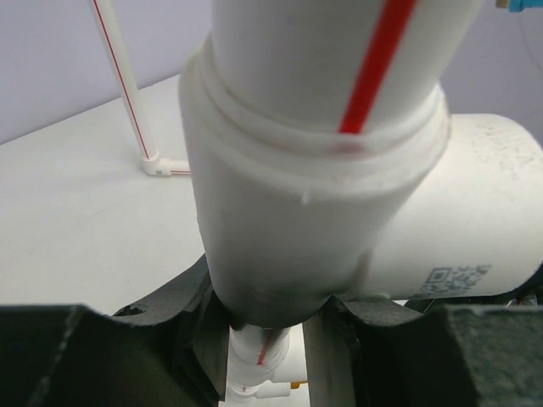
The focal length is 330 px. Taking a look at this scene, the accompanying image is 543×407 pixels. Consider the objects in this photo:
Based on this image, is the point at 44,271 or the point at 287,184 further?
the point at 44,271

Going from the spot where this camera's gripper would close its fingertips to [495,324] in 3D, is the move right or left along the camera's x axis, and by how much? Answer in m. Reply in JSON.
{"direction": "right", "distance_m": 0.024}

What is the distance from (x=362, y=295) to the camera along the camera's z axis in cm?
8.5

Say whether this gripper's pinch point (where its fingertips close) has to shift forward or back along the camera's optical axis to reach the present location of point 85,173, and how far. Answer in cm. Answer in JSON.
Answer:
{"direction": "forward", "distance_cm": 44.9}

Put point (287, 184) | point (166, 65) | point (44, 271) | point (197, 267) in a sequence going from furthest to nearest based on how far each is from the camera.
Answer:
point (166, 65) → point (44, 271) → point (197, 267) → point (287, 184)

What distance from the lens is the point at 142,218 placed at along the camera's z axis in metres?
0.56

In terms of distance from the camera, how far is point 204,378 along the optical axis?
0.262 feet

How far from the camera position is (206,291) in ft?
0.29

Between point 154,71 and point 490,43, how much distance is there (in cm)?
67.2

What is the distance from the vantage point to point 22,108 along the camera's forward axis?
1.972ft

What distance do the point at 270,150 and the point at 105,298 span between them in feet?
1.66

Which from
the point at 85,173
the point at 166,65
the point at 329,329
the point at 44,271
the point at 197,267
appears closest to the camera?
the point at 329,329

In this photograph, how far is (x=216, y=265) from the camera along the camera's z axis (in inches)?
3.46

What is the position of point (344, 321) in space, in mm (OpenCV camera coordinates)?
(14, 23, 67)

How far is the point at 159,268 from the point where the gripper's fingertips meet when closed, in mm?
409

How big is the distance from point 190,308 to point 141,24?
72.5cm

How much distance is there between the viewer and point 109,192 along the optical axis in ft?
1.90

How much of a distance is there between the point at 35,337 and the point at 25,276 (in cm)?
57.5

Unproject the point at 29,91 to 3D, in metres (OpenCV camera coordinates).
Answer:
(-0.437, -0.209, 0.591)

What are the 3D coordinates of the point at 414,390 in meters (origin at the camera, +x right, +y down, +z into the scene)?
(0.018, 0.023, 0.042)

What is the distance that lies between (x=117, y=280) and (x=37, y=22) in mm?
434

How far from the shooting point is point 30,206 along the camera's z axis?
55.1 centimetres

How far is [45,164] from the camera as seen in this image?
23.69 inches

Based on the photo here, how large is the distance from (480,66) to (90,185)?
2.491 ft

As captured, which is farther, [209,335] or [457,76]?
[457,76]

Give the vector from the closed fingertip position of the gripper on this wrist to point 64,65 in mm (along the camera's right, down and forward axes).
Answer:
(-379, -278, 450)

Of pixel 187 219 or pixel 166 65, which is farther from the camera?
pixel 166 65
